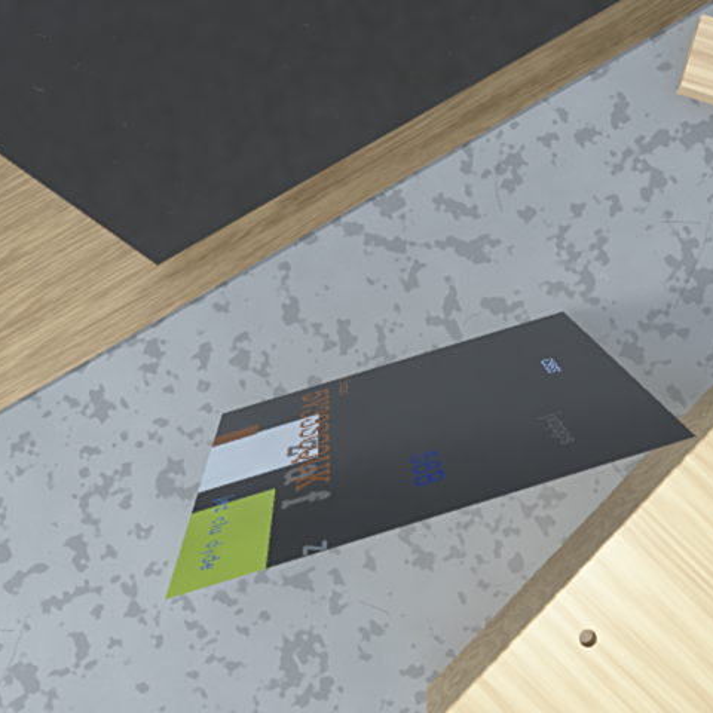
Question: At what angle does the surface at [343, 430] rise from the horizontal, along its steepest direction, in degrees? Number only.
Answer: 67

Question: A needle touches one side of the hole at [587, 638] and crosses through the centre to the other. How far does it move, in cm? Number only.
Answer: 0.5

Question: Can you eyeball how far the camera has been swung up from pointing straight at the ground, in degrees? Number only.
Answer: 8

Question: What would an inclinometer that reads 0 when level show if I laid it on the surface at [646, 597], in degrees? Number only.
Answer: 0

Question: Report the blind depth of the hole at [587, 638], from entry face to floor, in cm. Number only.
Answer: 0.8

